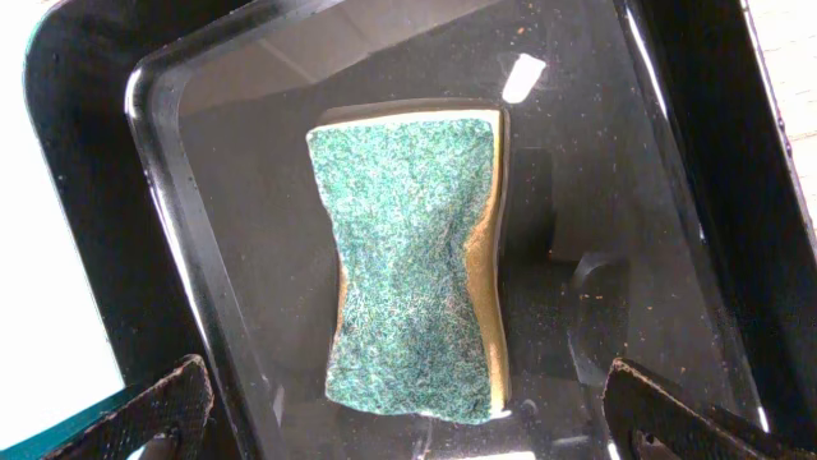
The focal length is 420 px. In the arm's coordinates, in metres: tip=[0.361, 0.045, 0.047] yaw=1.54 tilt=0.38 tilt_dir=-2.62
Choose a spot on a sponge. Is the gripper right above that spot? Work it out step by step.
Sponge: at (409, 256)
Where the gripper would land: (423, 337)
Error right in the image ≈ -0.005 m
Error up in the image ≈ 0.024 m
Image right, in the arm's axes = (cos(yaw), sin(yaw)) = (cos(1.54), sin(1.54)) = (0.031, 1.000)
Image up, in the arm's axes = (-sin(yaw), cos(yaw)) = (-1.000, 0.031)
Move = error right · image right + error up · image up = -0.005 · (0.031, 1.000) + 0.024 · (-1.000, 0.031) = (-0.024, -0.004) m
Goal = tip + move = (0.361, 0.045) + (-0.024, -0.004) = (0.337, 0.041) m
Distance to move = √((-0.024)² + (-0.004)²) = 0.024 m
Lined up (within 0.02 m)? 0.024 ≥ 0.02, so no
